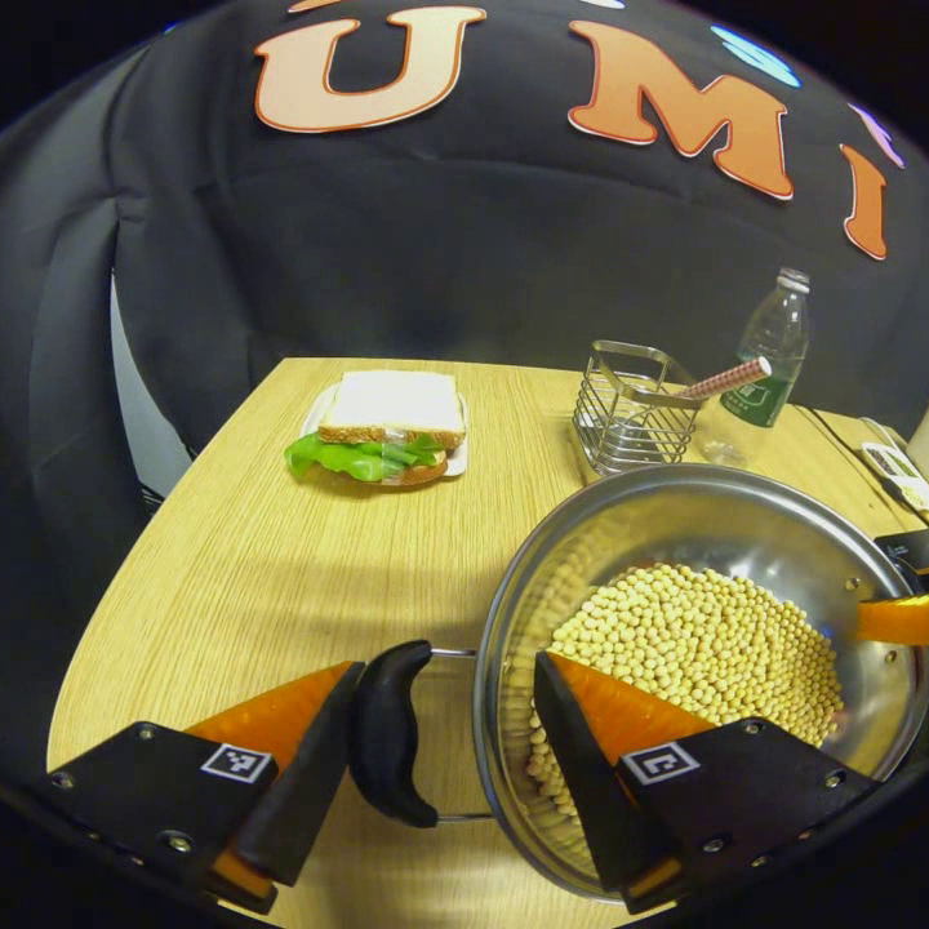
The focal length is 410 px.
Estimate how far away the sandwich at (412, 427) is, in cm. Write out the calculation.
Physical span: about 10.2 cm
Edge pixels: (319, 424), (464, 430)
Span in pixels = sqrt((464 - 319)^2 + (430 - 424)^2) = 145 px
Distance = focal length * physical span / span in pixels = 410 * 10.2 / 145 = 28.8 cm
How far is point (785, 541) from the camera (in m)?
0.20
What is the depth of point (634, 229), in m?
0.41
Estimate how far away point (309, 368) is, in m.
0.47
